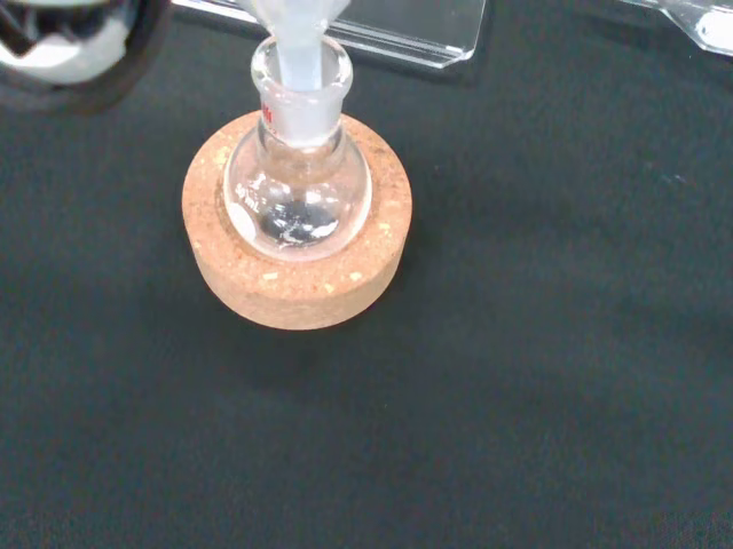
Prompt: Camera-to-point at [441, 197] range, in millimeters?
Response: 279 millimetres from the camera.

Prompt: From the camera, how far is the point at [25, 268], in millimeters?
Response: About 249 millimetres from the camera.

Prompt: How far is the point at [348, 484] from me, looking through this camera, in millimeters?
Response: Somewhere near 228 millimetres.

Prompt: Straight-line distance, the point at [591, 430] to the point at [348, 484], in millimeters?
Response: Roughly 86 millimetres.

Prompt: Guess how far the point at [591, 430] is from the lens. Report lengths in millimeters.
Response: The point at [591, 430] sits about 244 millimetres away.

